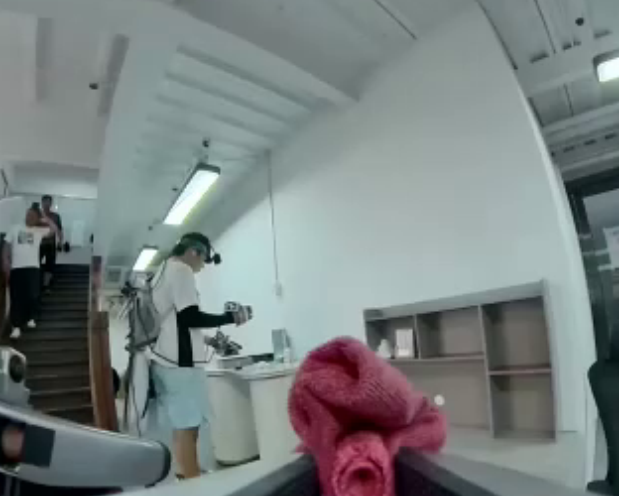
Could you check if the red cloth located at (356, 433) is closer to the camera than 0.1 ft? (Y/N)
N.
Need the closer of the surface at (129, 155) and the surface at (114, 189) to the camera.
The surface at (129, 155).
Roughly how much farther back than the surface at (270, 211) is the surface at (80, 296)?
Approximately 3.4 ft.
